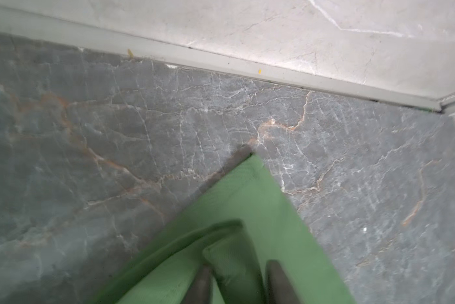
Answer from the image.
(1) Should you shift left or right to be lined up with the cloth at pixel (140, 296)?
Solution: left
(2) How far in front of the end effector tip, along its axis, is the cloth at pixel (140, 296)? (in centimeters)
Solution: about 2.1 cm
